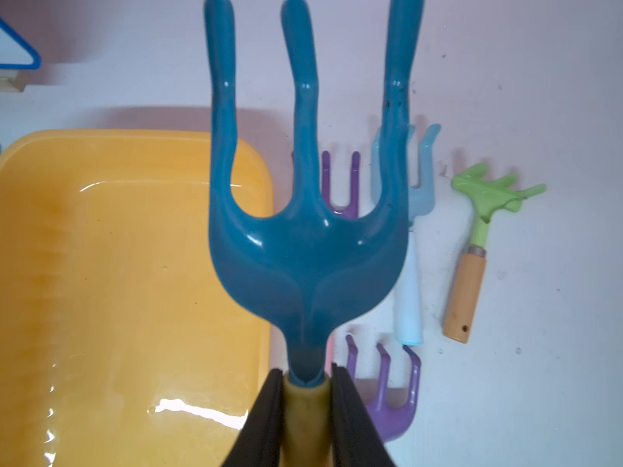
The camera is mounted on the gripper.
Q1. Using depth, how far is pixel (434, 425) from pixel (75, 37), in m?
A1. Approximately 0.569 m.

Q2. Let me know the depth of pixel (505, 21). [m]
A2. Approximately 0.313 m.

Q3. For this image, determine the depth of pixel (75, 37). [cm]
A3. Approximately 31.3 cm.

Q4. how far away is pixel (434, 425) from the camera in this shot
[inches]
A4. Approximately 10.2 in.

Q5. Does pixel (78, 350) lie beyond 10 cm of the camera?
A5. Yep.

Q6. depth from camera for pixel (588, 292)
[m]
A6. Approximately 0.272 m.

